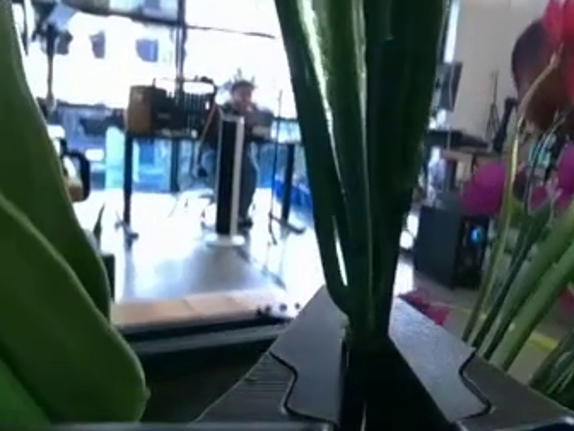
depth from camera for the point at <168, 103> It's roughly 3.98 m from the lens.
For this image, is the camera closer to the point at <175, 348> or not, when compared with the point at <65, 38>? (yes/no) yes
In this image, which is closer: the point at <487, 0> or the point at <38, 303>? Pretty sure it's the point at <38, 303>.
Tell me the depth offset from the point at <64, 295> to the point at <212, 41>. It's 4.28 m farther away.
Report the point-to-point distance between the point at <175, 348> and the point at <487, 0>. Around 4.40 m.
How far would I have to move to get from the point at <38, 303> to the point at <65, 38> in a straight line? Roughly 4.52 m in a straight line.
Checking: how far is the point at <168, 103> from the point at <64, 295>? Just about 4.04 m.
